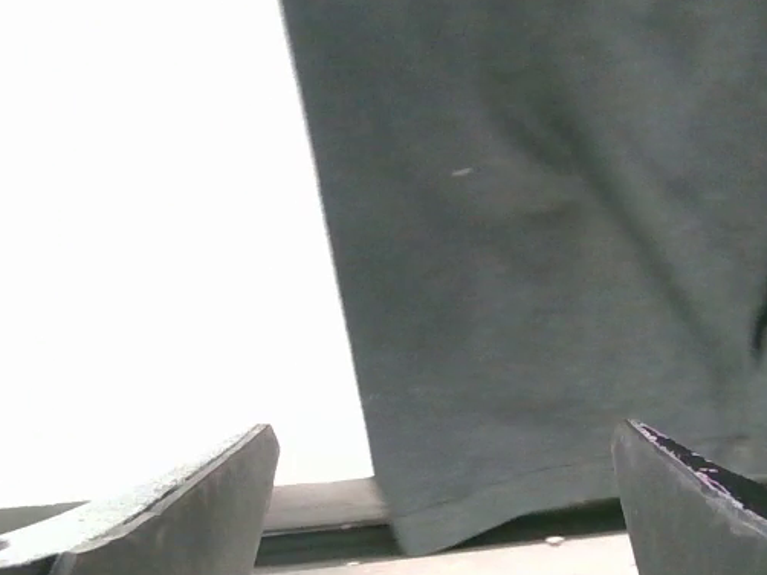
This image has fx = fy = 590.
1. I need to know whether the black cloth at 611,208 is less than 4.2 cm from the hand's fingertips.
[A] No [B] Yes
A
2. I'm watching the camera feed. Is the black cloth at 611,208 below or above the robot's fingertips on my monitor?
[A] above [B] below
A
